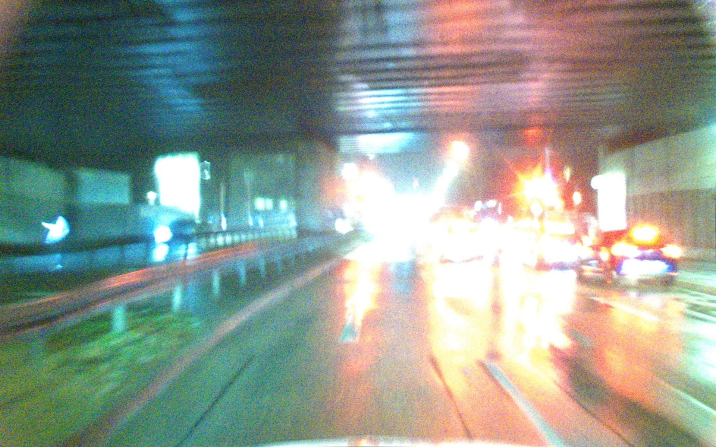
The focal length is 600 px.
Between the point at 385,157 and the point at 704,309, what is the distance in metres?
31.1

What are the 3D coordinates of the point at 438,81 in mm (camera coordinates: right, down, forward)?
(2013, -3557, 16244)

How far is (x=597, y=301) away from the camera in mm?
12350

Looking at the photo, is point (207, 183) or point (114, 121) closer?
point (114, 121)

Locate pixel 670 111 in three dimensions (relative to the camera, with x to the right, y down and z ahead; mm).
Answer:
(10651, -3573, 20913)

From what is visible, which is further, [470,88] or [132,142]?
[132,142]

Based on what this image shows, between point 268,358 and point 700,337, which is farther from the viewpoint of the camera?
point 700,337

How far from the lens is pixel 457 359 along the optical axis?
22.7 feet

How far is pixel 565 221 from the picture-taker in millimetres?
50476

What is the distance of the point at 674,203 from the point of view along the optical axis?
80.5 ft

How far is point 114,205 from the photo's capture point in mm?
49222

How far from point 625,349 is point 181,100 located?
15.2m

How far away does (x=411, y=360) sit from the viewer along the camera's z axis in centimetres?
683

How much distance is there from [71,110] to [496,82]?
14000 millimetres

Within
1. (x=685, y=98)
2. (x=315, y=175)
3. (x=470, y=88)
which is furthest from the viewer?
(x=315, y=175)

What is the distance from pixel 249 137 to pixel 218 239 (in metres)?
4.99

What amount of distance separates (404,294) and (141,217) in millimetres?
46307

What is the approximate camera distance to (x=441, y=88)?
17.1 meters

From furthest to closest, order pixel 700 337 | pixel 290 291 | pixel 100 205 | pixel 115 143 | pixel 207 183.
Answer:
pixel 207 183, pixel 100 205, pixel 115 143, pixel 290 291, pixel 700 337

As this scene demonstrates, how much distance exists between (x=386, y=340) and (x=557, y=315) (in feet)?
13.1

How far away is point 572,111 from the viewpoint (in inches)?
821

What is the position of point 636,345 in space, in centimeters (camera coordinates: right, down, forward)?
(361, 158, 797)

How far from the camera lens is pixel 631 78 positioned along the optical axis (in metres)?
15.9
